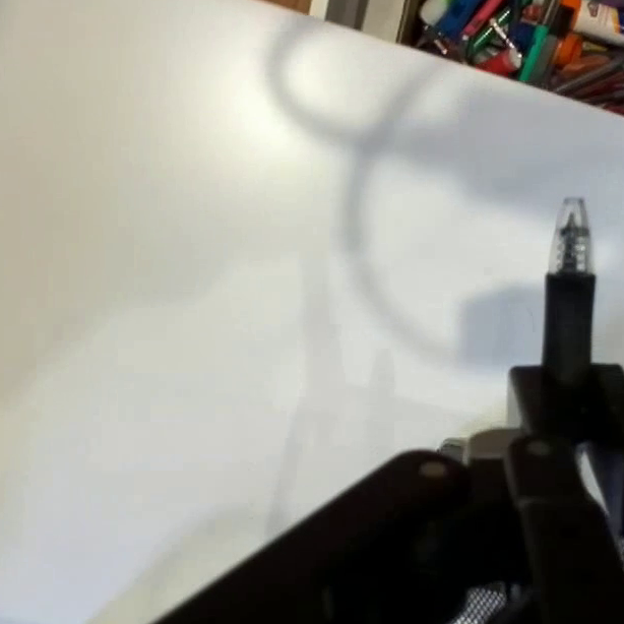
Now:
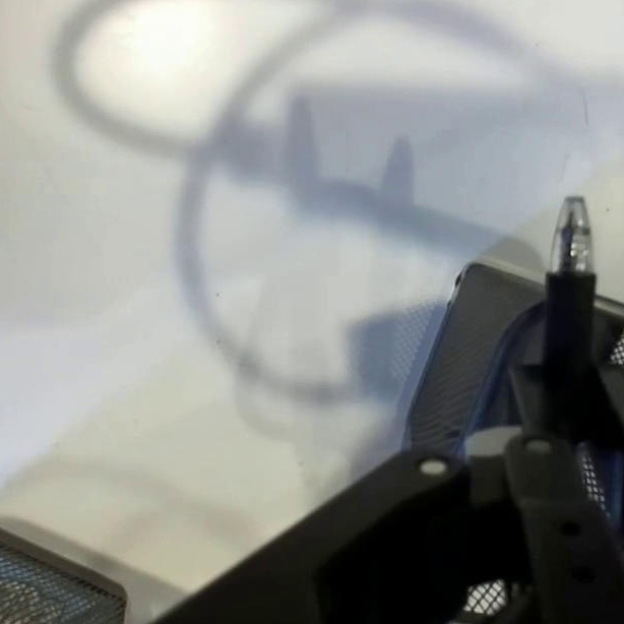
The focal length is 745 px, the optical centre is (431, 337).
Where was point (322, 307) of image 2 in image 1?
[330, 476]
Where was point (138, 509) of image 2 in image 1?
out of view
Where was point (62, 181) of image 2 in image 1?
[133, 392]
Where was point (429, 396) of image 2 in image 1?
hidden
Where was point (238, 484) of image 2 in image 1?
hidden
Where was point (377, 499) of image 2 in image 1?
on the gripper
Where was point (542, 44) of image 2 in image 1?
[493, 270]
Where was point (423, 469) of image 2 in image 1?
on the gripper
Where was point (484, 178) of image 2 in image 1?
[454, 373]
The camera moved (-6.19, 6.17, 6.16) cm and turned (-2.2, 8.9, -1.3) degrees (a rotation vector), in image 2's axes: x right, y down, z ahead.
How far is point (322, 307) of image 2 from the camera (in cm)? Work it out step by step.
Same point in image 1: (330, 476)
Lens distortion: small
Corrected for the turn = (330, 476) rotated by (2.2, -8.9, 1.3) degrees = (207, 447)
Shift in y = 447 − 307 = 140 px
Pixels from centre = 447 − 337 = 110 px
Depth = (focal length × move down − pixels from centre × move ahead) / shift = (745 × 6.17 − 110 × 6.16) / 140 = (4596.65 − 677.6) / 140 = 3919.05 / 140 = 28.0 cm
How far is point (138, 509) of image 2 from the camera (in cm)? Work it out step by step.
Same point in image 1: out of view, so can't triangulate
Depth by eye ≈ 29.3 cm
